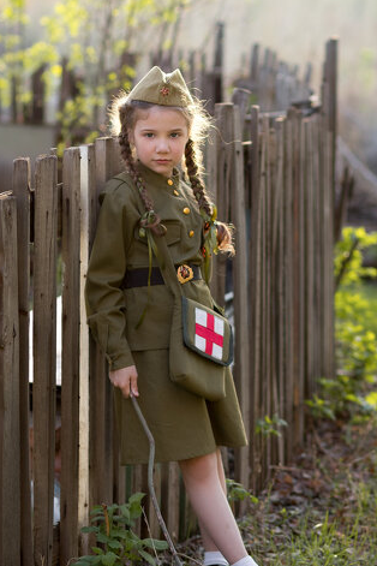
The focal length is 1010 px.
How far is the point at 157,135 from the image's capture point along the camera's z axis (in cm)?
335

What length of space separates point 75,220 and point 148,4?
15.3 ft

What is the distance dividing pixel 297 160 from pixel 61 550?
258cm

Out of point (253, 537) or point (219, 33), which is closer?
point (253, 537)

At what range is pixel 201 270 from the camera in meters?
3.57

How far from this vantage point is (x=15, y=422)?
3.09m

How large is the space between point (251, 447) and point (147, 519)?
95 centimetres

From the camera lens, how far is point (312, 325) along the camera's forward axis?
5.65 metres

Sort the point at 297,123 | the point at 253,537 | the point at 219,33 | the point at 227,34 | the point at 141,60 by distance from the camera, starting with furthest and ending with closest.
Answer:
the point at 227,34, the point at 141,60, the point at 219,33, the point at 297,123, the point at 253,537

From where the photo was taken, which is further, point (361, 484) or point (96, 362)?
point (361, 484)

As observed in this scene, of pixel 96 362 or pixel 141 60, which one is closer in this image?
pixel 96 362

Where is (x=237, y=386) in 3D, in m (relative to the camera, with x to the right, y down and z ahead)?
(0.21, 0.45, 4.36)

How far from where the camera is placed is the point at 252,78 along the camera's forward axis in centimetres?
687

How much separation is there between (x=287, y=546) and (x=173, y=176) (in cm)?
162

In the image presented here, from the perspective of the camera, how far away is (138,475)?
368 centimetres

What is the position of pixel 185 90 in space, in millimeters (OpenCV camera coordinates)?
(-10, -642, 3356)

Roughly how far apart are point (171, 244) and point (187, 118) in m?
0.43

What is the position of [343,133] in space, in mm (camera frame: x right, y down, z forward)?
(2144, -2054, 13902)

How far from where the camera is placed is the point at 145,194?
10.9ft

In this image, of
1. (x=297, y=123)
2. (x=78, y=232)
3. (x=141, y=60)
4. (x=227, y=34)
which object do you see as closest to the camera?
(x=78, y=232)

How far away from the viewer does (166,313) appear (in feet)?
10.9

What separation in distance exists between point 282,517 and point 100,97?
3972mm

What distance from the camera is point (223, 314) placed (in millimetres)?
3982
